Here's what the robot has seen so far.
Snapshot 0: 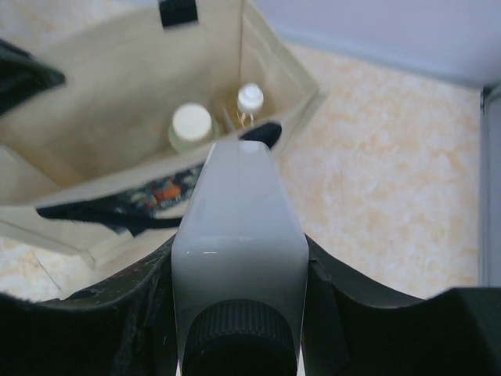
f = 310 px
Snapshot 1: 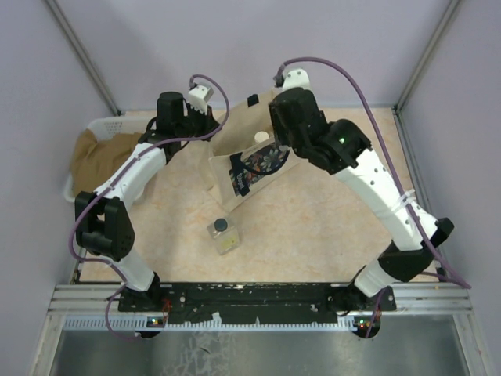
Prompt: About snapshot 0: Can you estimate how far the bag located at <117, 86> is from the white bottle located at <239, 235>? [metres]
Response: 0.311 m.

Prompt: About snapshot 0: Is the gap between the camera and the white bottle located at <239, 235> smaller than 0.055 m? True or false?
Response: False.

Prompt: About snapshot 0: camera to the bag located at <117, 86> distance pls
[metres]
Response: 0.342 m.

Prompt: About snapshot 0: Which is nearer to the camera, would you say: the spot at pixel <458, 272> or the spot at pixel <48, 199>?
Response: The spot at pixel <48, 199>.

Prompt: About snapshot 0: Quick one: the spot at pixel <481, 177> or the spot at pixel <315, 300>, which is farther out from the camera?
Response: The spot at pixel <481, 177>.

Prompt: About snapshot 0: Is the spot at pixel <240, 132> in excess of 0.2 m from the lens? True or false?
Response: True.

